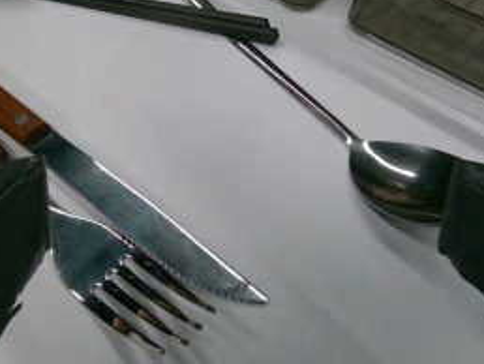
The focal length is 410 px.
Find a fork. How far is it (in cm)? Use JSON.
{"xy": [98, 259], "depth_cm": 13.5}
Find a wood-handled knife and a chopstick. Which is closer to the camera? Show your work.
Wood-handled knife: pixel (143, 224), depth ≈ 14.4 cm
Chopstick: pixel (237, 25), depth ≈ 20.7 cm
Comparison: 14.4 < 20.7
Closer to the camera: wood-handled knife
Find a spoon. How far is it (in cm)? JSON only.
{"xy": [400, 171], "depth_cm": 13.9}
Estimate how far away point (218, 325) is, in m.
0.122
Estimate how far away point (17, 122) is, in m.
0.164
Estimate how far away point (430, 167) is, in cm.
13.2
